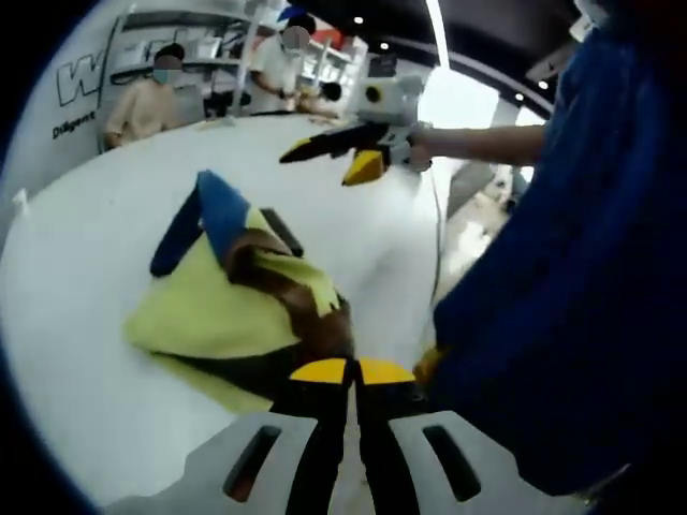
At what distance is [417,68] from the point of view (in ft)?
11.339

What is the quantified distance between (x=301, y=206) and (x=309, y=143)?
253mm

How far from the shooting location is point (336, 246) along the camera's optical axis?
0.413m

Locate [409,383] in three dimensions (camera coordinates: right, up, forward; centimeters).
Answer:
(2.5, -5.3, 8.4)

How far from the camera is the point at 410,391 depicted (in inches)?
3.06

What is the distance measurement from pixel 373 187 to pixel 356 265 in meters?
0.429

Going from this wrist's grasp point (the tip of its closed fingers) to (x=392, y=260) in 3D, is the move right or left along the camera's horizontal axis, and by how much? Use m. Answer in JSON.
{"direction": "right", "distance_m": 0.081}

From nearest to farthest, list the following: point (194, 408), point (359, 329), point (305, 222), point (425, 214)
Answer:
point (194, 408) < point (359, 329) < point (305, 222) < point (425, 214)

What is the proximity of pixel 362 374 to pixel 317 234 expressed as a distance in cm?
35.7

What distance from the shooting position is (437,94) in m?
3.474

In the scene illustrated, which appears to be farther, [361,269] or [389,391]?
[361,269]

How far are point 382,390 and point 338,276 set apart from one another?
0.273 metres

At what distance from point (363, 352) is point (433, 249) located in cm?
30.2

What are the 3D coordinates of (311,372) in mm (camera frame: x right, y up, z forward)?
(-17, -52, 94)

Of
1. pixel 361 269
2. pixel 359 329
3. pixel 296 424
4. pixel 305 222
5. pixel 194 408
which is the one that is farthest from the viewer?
pixel 305 222

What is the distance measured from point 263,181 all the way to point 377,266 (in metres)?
0.442

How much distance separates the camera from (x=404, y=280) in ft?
1.217

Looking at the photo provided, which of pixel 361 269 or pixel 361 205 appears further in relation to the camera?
pixel 361 205

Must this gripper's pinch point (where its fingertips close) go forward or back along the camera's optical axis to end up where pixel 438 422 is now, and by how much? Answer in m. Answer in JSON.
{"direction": "back", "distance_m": 0.071}

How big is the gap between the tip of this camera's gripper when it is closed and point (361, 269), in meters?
0.253

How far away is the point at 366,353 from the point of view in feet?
0.827

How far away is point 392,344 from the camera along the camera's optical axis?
0.879ft

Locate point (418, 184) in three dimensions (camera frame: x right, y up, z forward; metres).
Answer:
(0.287, 0.310, 0.886)

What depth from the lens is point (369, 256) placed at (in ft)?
1.334

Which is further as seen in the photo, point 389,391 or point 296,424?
point 389,391

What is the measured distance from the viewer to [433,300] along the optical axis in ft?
1.138

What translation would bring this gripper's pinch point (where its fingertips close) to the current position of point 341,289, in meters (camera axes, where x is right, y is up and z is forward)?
(-0.008, 0.006, 0.206)
